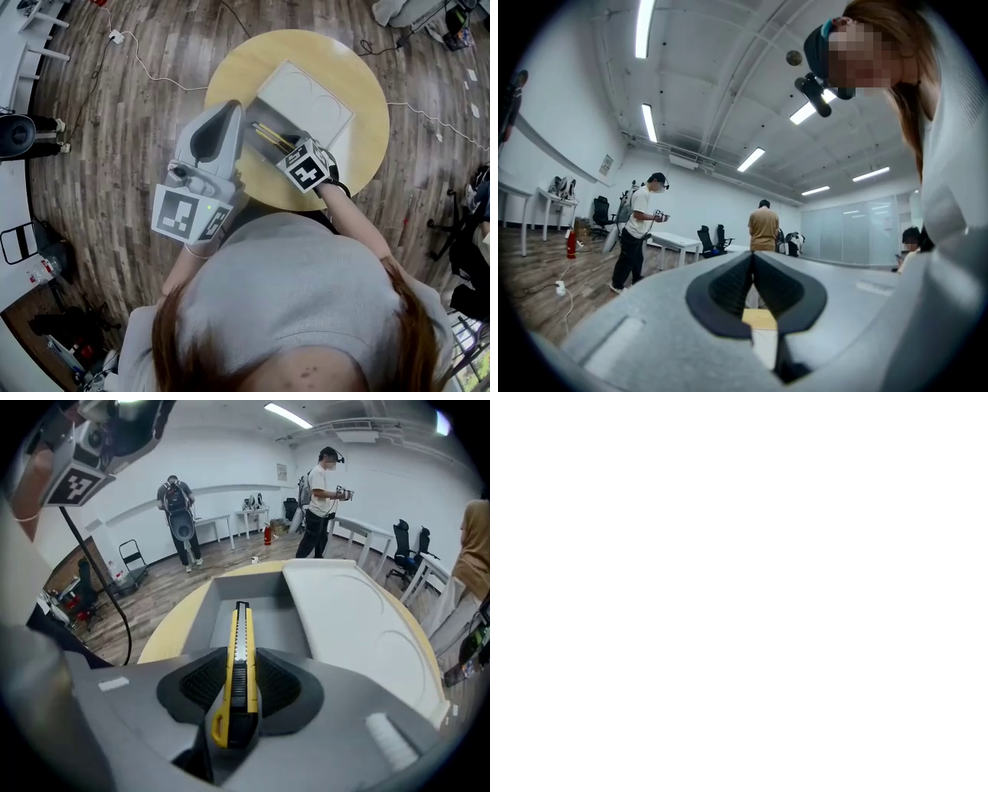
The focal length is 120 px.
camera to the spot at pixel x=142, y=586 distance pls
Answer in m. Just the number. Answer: 1.69
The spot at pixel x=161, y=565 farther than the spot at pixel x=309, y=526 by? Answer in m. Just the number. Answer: 1.19
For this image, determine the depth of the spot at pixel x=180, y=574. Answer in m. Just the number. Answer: 1.75
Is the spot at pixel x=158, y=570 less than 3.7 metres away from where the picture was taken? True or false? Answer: True.
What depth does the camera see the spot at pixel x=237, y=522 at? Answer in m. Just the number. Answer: 2.72
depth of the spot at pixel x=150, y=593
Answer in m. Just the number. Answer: 1.50
